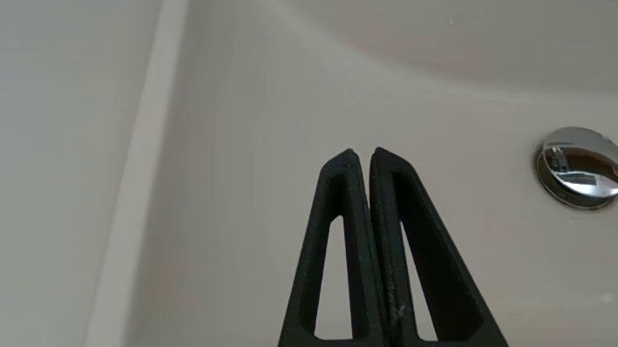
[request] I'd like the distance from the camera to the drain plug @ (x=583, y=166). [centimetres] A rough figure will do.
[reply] 40
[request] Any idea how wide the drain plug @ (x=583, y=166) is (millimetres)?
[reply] 64
